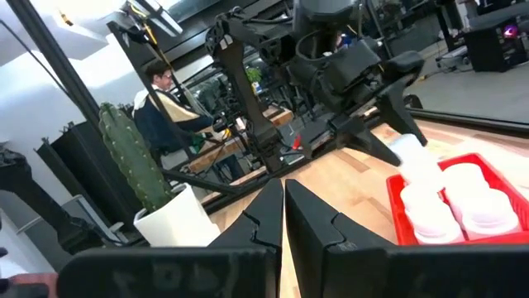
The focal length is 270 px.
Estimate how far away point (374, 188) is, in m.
0.481
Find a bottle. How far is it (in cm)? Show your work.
Pixel: (491, 219)
Edges: (484, 197), (494, 235)
Apparent size = sqrt((494 - 484)^2 + (235 - 197)^2) = 39 px
Actual size: about 3.3 cm
Depth = focal length * actual size / apparent size = 270 * 3.3 / 39 = 22.8 cm
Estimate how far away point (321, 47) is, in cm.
34.7
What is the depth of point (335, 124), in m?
0.320
